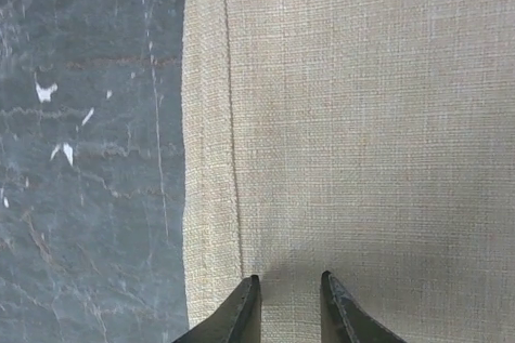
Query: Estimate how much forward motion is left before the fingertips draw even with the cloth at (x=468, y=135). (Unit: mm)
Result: 24
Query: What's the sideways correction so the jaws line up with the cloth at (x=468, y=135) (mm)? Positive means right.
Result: 51
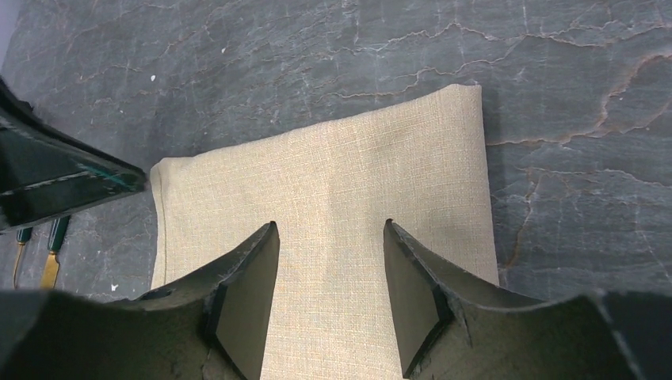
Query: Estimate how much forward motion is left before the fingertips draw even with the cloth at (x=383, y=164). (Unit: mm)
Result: 47
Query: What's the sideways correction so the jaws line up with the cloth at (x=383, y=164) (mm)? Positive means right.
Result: 28
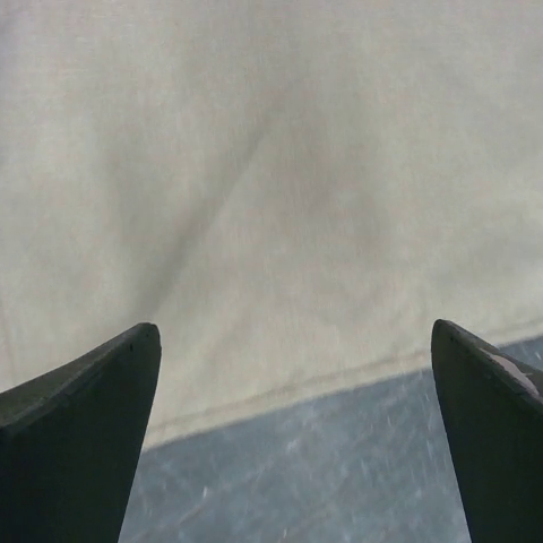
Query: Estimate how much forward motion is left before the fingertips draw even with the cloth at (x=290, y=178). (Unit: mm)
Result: 144
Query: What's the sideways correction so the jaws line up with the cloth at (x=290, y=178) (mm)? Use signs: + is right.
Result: -3
